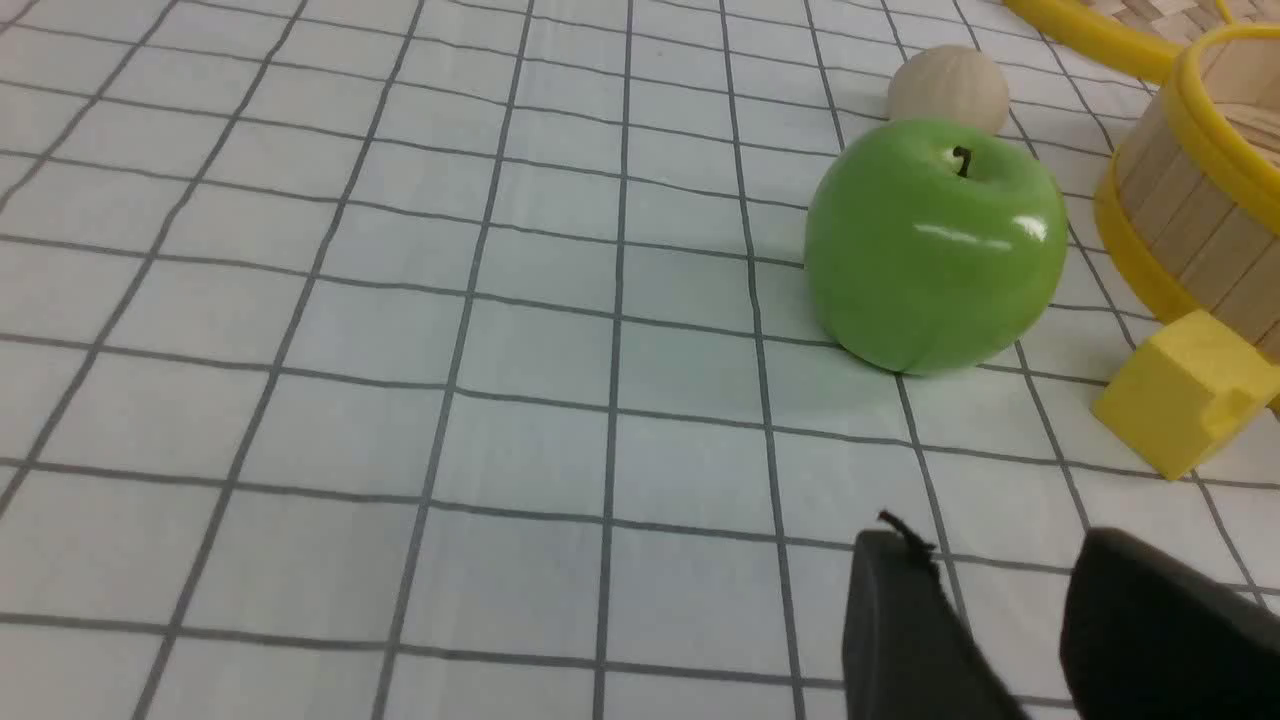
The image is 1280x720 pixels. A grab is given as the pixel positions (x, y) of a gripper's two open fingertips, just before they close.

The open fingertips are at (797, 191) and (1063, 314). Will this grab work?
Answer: Yes

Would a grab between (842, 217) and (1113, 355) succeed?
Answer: No

